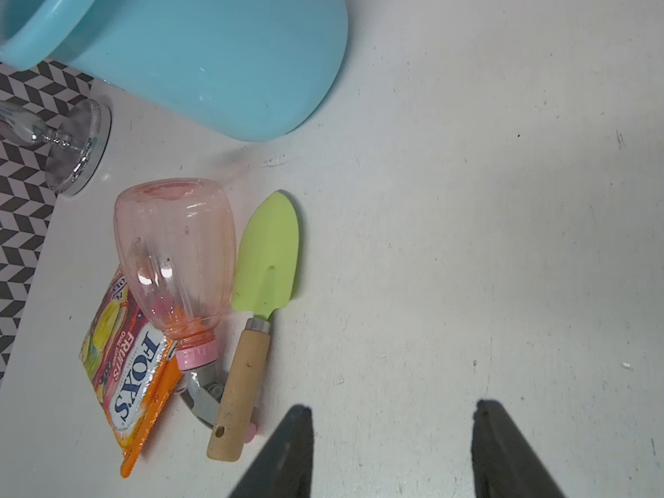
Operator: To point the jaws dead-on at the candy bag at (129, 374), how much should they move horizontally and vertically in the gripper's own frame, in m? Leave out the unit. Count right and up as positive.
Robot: -0.209, -0.191
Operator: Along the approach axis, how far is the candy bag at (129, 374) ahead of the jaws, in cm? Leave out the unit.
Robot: 16.8
